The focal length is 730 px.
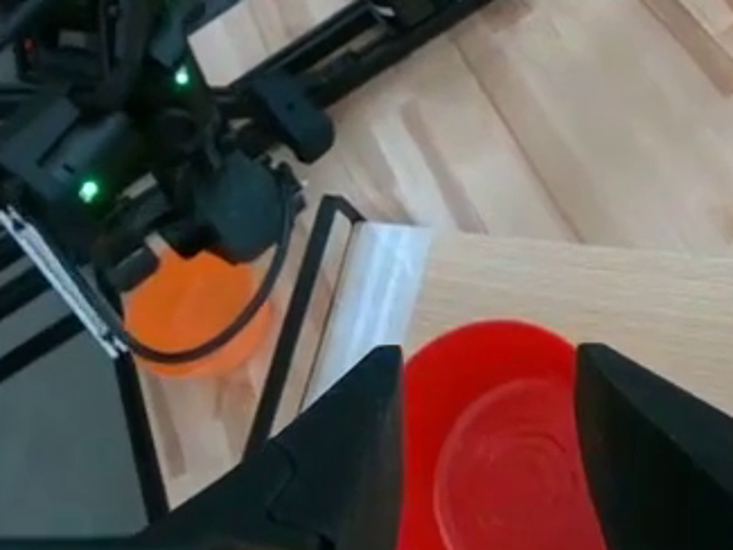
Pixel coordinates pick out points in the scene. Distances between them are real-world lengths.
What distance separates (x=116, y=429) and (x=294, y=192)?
54.82 inches

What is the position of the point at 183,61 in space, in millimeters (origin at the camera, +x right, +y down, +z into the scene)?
(-99, -117, 413)

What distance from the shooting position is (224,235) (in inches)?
18.40

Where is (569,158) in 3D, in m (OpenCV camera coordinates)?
(0.153, -0.087, 0.540)

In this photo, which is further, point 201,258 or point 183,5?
point 201,258

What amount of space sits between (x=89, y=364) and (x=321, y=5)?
135.1 cm

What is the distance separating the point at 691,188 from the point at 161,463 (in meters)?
0.455

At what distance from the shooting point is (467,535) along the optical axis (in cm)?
32.3

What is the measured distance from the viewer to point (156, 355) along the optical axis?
0.595m

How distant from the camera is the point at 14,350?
1967 millimetres

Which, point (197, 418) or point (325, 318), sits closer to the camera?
point (325, 318)

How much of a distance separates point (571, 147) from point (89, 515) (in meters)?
1.470

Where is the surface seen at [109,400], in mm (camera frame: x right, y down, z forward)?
(-582, 285, 1748)

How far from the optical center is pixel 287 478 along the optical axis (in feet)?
0.224

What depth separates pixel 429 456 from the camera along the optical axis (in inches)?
13.26

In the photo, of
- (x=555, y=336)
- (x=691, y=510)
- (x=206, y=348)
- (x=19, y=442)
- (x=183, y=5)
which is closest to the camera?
(x=691, y=510)

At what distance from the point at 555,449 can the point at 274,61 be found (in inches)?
19.72

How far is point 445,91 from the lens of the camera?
61.4 centimetres

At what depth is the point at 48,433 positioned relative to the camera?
5.892ft

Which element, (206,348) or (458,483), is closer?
(458,483)

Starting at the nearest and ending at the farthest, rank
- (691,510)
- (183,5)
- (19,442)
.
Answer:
(691,510)
(183,5)
(19,442)

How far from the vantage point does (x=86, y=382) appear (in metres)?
1.805

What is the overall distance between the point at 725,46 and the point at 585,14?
116mm
